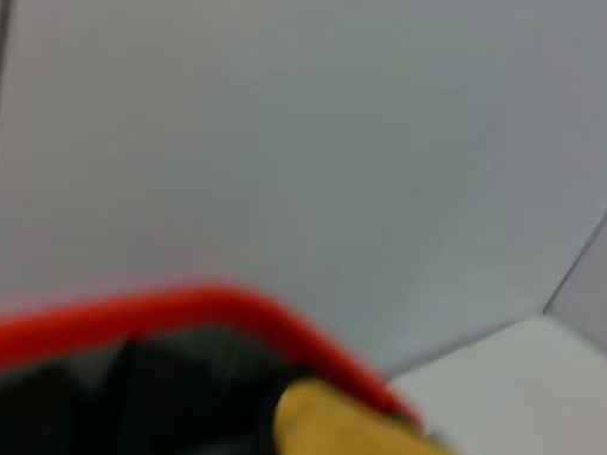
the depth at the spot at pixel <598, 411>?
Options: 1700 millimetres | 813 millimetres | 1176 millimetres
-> 813 millimetres
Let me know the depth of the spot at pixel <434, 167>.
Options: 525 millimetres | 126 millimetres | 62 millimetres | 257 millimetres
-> 525 millimetres
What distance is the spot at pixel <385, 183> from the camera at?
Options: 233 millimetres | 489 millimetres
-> 489 millimetres
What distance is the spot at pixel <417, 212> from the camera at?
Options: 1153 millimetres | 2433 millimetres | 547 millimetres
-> 547 millimetres
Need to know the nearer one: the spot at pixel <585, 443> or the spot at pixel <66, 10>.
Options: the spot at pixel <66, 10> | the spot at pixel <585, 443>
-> the spot at pixel <66, 10>
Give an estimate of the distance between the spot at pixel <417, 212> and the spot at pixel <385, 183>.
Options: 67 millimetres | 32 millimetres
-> 67 millimetres
